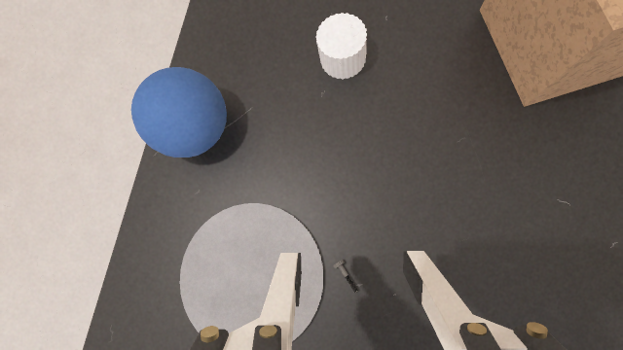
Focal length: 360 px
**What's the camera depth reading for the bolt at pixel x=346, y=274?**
Estimated at 22.0 cm.

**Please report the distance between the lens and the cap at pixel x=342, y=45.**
The cap at pixel x=342, y=45 sits about 22.6 cm away.

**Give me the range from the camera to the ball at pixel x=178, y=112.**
Roughly 20.3 cm from the viewpoint.

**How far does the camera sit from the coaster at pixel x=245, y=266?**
23.0 cm.

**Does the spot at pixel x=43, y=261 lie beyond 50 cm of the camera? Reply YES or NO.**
YES.

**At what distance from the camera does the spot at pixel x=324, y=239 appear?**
The depth is 23.1 cm.

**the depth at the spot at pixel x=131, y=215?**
Depth: 25.1 cm.

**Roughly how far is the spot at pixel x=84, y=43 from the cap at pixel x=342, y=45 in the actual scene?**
130.2 cm or so.

